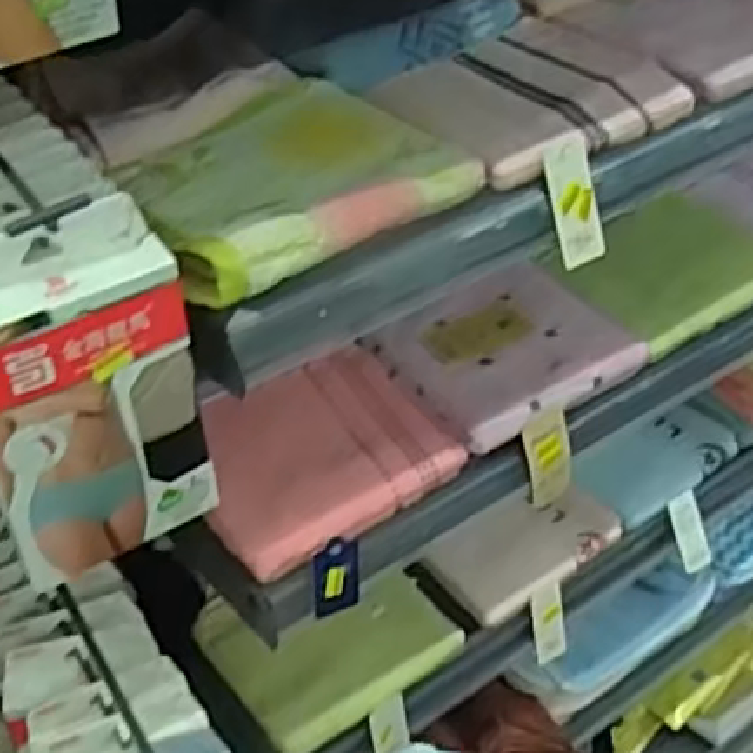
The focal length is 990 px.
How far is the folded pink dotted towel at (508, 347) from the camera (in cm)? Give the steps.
Edge pixels: (367, 340), (649, 357)
Real size: about 23.9 cm
Size in pixels = sqrt((649 - 367)^2 + (357 - 340)^2) = 283 px
Depth = focal length * real size / size in pixels = 990 * 23.9 / 283 = 83.6 cm
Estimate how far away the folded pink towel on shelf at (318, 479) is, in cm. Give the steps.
Edge pixels: (208, 523), (422, 407)
Real size: about 18.8 cm
Size in pixels = sqrt((422 - 208)^2 + (523 - 407)^2) = 243 px
Depth = focal length * real size / size in pixels = 990 * 18.8 / 243 = 76.6 cm
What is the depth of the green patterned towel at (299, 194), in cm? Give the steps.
Edge pixels: (184, 297), (482, 162)
Real size: about 20.0 cm
Size in pixels = sqrt((482 - 184)^2 + (297 - 162)^2) = 327 px
Depth = focal length * real size / size in pixels = 990 * 20.0 / 327 = 60.6 cm
